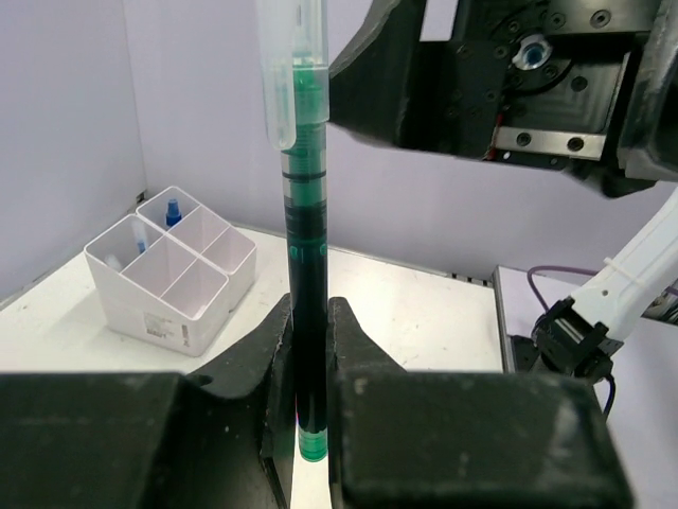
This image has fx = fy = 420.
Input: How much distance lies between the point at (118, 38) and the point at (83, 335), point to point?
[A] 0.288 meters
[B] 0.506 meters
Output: [B]
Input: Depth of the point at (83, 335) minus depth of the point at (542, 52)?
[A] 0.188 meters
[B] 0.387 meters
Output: [B]
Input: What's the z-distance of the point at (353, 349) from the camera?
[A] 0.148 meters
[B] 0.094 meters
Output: [B]
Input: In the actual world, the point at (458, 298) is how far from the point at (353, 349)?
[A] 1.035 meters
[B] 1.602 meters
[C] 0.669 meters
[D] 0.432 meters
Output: [C]
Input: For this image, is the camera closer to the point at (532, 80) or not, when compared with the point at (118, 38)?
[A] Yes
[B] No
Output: [A]
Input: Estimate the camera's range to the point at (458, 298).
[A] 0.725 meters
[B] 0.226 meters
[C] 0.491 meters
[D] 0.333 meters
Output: [A]
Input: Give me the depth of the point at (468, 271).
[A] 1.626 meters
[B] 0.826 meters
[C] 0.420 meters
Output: [B]
